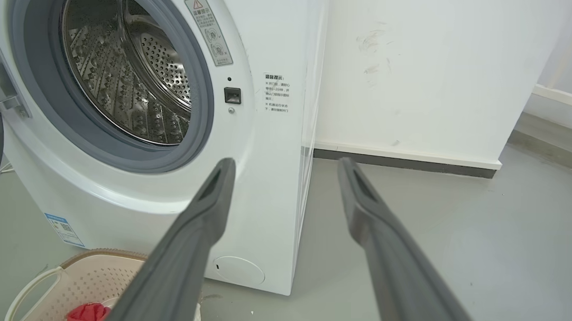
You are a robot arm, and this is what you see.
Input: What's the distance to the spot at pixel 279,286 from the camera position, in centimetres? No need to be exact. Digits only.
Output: 59
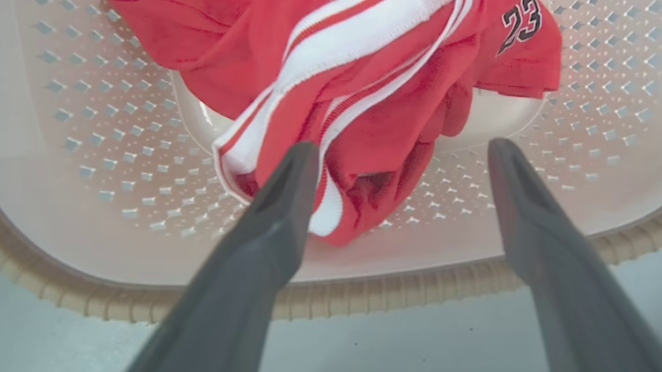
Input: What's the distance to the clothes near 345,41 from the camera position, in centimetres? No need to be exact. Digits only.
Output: 18
